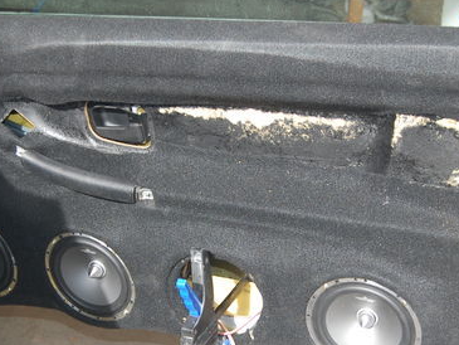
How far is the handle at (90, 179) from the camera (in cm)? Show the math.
Edges: (14, 154), (153, 200)
True size ≈ 21.3 cm
Size in the image = √((153 − 14)² + (200 − 154)²) = 146 px
Focal length ≈ 1000 px
Depth = focal length × true size ÷ size in the image = 1000 × 21.3 ÷ 146 = 145.9 cm
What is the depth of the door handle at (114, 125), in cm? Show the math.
Edges: (88, 123), (149, 127)
True size ≈ 8.6 cm
Size in the image = √((149 − 88)² + (127 − 123)²) = 61 px
Depth = focal length × true size ÷ size in the image = 1000 × 8.6 ÷ 61 = 141.0 cm
